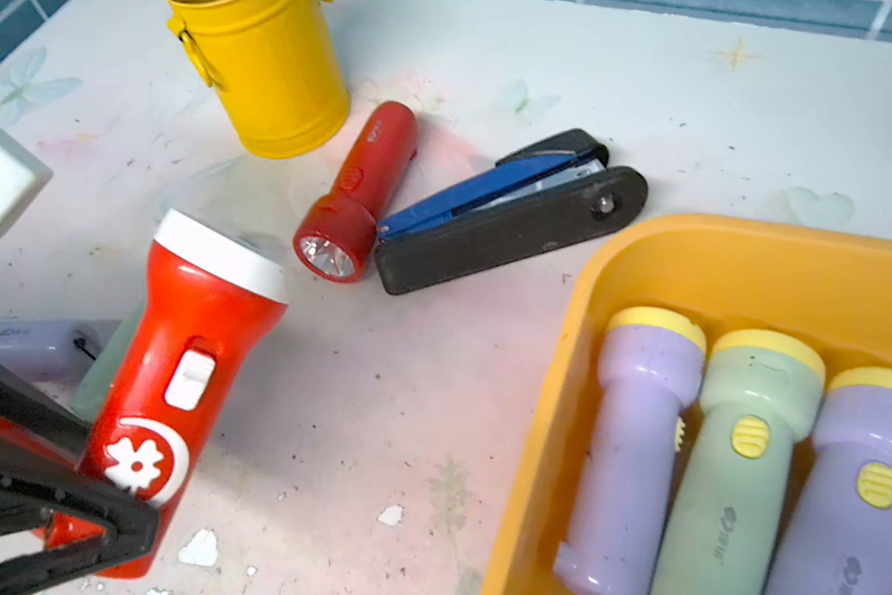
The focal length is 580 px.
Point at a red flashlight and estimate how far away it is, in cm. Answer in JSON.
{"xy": [336, 232], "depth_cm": 34.1}
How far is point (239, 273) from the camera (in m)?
0.19
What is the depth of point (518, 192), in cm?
35.8
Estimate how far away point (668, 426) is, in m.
0.26
